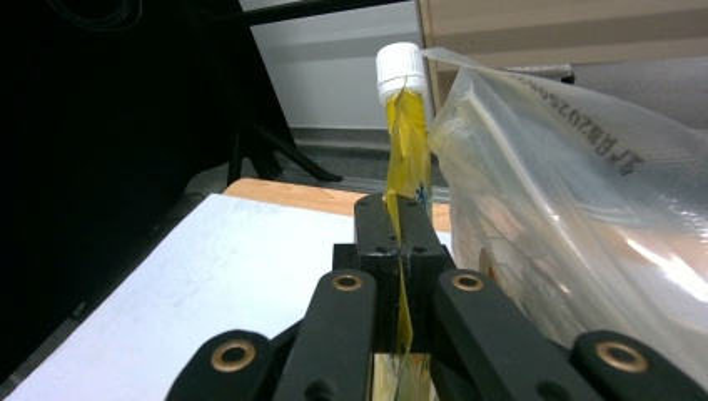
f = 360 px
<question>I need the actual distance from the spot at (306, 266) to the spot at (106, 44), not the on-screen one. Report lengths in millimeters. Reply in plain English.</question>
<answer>~1242 mm</answer>
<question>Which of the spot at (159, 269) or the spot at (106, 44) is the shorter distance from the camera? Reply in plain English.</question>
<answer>That's the spot at (159, 269).</answer>
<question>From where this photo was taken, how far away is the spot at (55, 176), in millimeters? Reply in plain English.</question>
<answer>About 1177 mm from the camera.</answer>
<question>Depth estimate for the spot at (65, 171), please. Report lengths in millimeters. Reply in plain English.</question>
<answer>I'd estimate 1197 mm.</answer>
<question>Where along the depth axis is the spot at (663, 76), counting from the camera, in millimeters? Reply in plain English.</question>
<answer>It's about 1431 mm away.</answer>
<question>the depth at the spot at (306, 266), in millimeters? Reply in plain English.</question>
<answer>425 mm.</answer>
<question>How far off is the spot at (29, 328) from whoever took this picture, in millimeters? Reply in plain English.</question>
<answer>Its depth is about 1220 mm.</answer>
